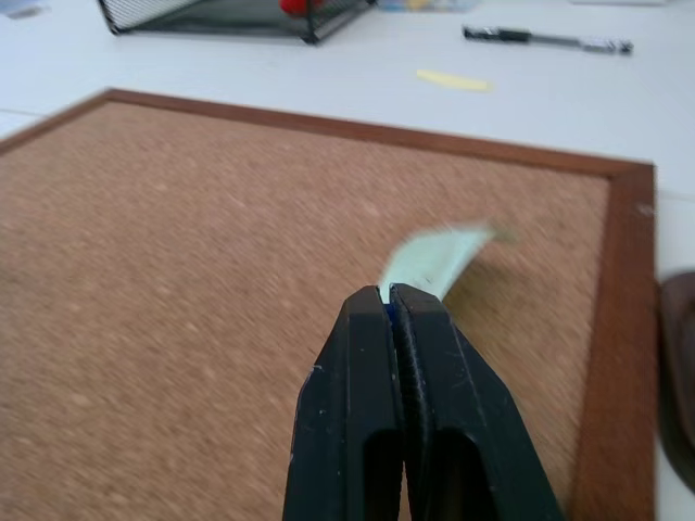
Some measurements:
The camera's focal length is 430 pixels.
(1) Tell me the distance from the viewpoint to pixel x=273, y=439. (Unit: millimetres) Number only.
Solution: 122
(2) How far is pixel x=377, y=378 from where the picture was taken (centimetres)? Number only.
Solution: 6.6
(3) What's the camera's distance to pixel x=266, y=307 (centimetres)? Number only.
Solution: 16.0
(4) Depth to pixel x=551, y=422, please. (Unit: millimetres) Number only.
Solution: 118
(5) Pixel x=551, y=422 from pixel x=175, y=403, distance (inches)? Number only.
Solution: 4.4
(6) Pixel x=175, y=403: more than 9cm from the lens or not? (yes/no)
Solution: Yes
